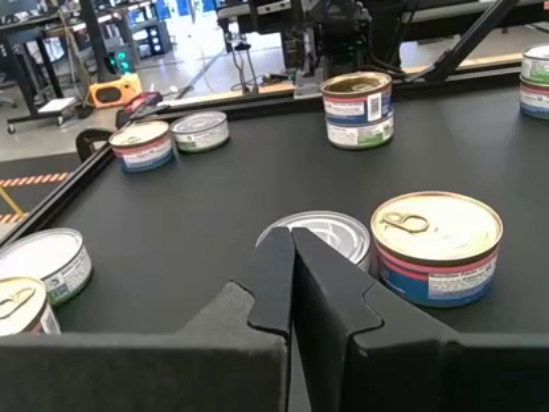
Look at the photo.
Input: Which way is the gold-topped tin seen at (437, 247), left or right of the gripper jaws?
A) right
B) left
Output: A
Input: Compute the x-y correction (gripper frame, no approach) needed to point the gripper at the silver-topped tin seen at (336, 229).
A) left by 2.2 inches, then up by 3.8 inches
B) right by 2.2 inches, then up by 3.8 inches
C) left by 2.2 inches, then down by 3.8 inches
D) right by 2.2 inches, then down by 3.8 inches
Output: D
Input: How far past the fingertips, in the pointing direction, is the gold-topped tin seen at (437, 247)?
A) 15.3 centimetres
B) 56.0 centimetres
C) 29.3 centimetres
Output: A
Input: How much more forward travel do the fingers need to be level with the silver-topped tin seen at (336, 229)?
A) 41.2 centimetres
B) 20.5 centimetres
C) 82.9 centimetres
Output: B
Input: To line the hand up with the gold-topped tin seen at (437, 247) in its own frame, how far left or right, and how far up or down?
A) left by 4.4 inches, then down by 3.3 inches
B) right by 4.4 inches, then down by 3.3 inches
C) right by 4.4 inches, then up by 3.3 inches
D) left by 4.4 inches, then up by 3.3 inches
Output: B
